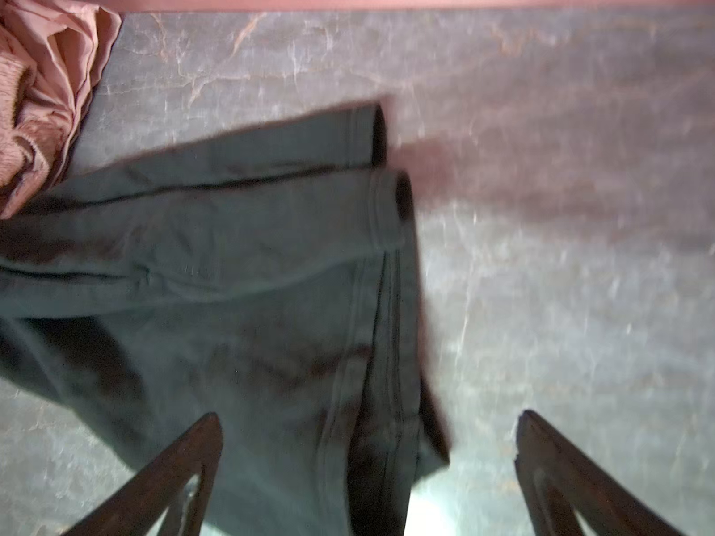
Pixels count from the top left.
Query: The spot at (542, 134) is how far from the camera? Roughly is fine.
Result: ~8 inches
Query: The spot at (19, 402): less than 30 inches from camera?
Result: yes
Query: Find the depth of the spot at (171, 269). Roughly is fine.
Result: ~10 inches
